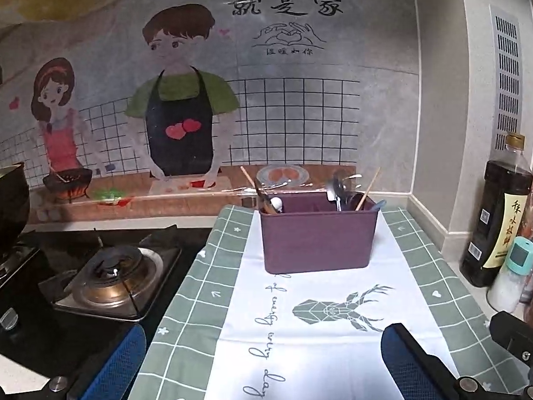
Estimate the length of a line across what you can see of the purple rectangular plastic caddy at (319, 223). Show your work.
True size ≈ 13.5 cm
Endpoints: (318, 192), (321, 270)
Size in the image = sqrt((321 - 318)^2 + (270 - 192)^2) = 78 px
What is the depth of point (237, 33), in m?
0.465
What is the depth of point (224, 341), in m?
0.332
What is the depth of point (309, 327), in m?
0.353
